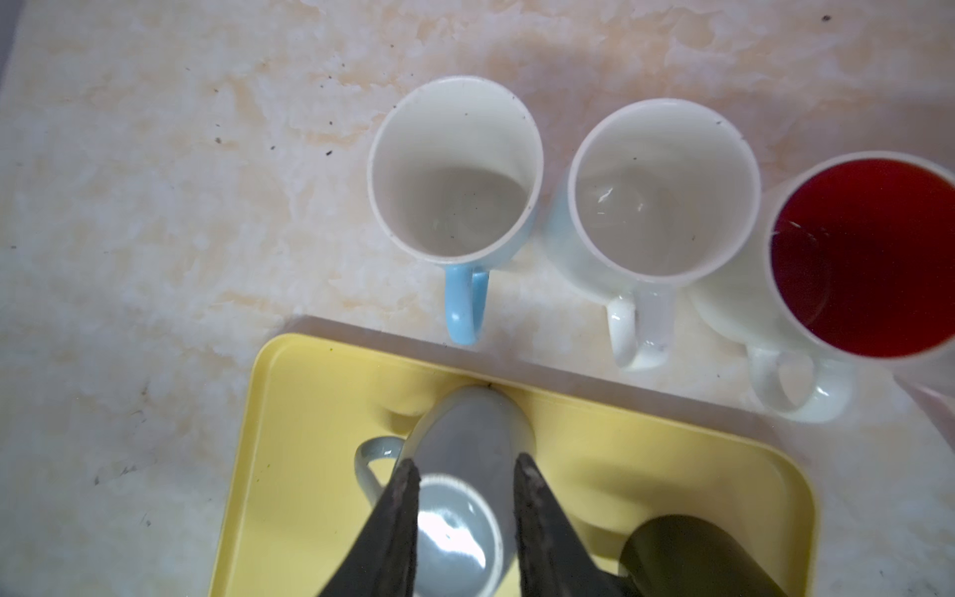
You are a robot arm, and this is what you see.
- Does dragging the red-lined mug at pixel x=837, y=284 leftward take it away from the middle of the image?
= no
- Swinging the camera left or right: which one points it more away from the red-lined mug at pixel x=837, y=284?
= left
